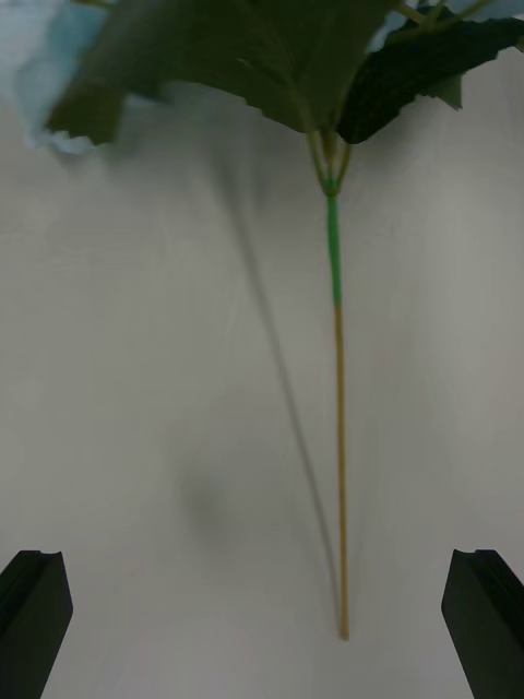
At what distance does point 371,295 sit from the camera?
0.608ft

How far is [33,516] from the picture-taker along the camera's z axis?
168 millimetres

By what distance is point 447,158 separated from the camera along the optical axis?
184mm

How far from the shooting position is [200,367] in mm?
173

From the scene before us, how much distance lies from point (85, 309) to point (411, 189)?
142mm

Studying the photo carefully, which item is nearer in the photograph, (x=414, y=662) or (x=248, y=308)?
(x=248, y=308)

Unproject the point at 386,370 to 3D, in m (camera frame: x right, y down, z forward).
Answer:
(0.057, 0.009, 0.192)

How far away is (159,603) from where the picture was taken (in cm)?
18.5

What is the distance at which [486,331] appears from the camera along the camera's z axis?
201 mm

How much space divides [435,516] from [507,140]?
0.179m

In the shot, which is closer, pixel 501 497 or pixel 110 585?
pixel 110 585

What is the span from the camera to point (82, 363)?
0.535ft

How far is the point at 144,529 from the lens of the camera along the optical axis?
0.585 feet

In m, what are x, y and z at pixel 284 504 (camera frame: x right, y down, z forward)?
(0.011, 0.069, 0.191)

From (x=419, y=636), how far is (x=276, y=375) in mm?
163

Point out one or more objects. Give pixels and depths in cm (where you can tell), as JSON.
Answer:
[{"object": "tan stalk", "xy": [338, 437], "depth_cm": 19.2}, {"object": "leaves", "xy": [252, 55]}]

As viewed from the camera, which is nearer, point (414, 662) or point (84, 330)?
point (84, 330)
